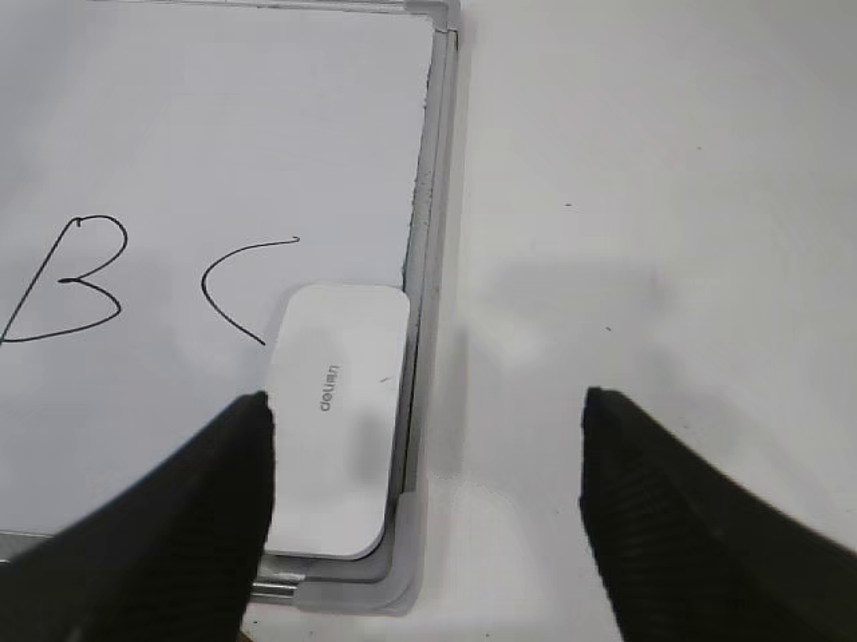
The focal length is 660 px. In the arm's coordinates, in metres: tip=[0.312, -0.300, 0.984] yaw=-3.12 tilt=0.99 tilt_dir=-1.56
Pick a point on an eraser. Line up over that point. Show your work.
Eraser: at (336, 413)
Going straight down, the gripper lands at: (409, 593)
Error right in the image ≈ -0.033 m
Error up in the image ≈ 0.070 m
Image right, in the arm's axes = (cos(yaw), sin(yaw)) = (cos(-3.12), sin(-3.12)) = (-1.000, -0.022)
Image up, in the arm's axes = (-sin(yaw), cos(yaw)) = (0.022, -1.000)
Move = error right · image right + error up · image up = -0.033 · (-1.000, -0.022) + 0.070 · (0.022, -1.000) = (0.035, -0.069) m
Target = tip + move = (0.312, -0.300) + (0.035, -0.069) = (0.347, -0.369) m
Distance to move = √(0.035² + (-0.069)²) = 0.077 m
Lined up before the move (within 0.02 m)? 0.077 ≥ 0.02, so no
